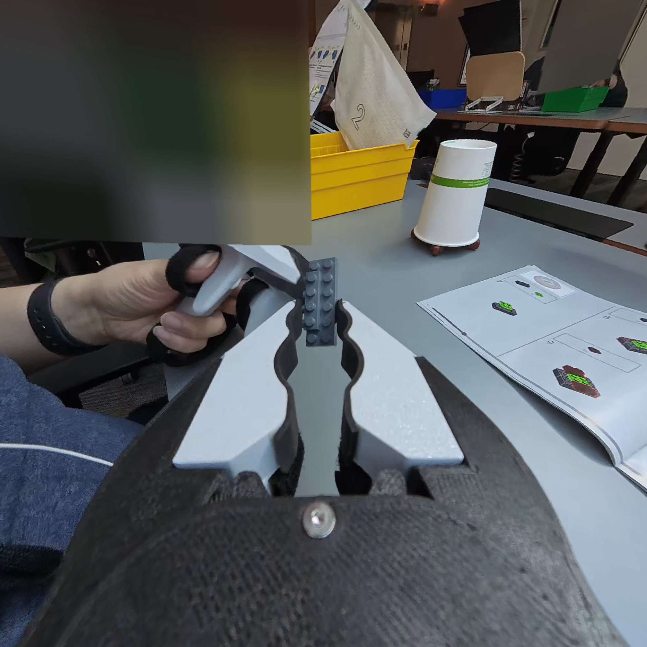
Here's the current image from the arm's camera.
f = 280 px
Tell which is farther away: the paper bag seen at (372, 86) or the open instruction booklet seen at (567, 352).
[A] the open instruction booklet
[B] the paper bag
B
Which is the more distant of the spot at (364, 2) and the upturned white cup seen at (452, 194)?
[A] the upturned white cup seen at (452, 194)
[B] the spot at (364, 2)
B
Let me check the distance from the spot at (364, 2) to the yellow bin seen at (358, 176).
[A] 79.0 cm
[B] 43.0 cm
A
